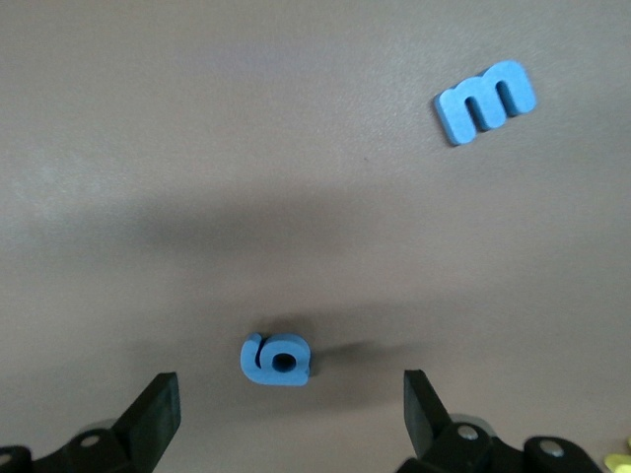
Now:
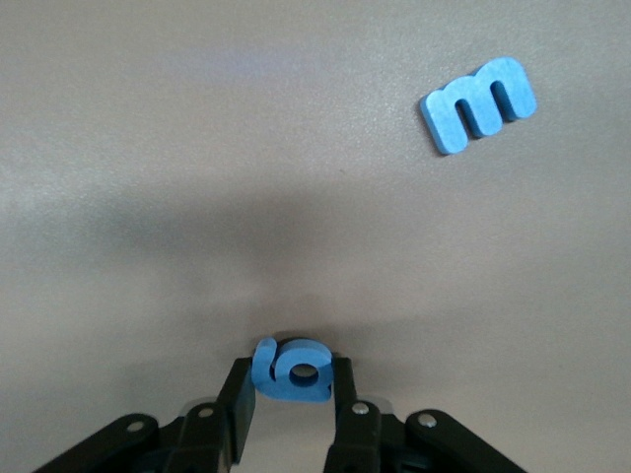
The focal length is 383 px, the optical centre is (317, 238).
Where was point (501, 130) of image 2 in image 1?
[505, 124]
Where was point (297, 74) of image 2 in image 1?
[328, 75]
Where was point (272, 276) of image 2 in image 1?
[304, 251]
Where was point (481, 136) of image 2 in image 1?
[487, 129]
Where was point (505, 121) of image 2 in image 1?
[508, 116]
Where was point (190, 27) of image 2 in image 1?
[237, 35]
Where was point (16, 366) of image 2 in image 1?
[80, 329]
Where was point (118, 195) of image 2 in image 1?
[172, 180]
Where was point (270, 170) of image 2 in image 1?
[303, 159]
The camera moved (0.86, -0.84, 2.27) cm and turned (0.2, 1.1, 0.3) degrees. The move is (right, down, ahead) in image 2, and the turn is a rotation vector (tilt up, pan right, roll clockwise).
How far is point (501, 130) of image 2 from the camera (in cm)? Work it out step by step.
In image 1: (505, 124)
Lens distortion: small
With the camera's turn undone = (505, 124) rotated by (-0.2, -1.1, -0.3) degrees = (495, 126)
Shift in x = 495 − 501 = -6 px, too small to triangulate
Depth by eye ≈ 14.5 cm
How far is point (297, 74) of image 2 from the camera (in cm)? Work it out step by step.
In image 1: (328, 75)
Lens distortion: small
With the camera's turn undone = (328, 75) rotated by (-0.2, -1.1, -0.3) degrees = (320, 77)
Shift in x = 320 − 297 = 23 px
Pixels from centre = 320 − 317 = 3 px
Depth = (focal length × move right − pixels from centre × move ahead) ÷ shift = (383 × 0.86 − 3 × 2.27) ÷ 23 = (329.38 − 6.81) ÷ 23 = 322.57 ÷ 23 = 14.0 cm
